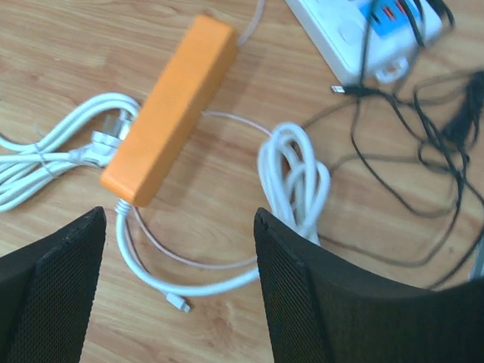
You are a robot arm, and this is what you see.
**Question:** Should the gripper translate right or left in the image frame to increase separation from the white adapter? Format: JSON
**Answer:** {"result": "left"}

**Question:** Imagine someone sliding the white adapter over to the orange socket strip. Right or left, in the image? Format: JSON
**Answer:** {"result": "left"}

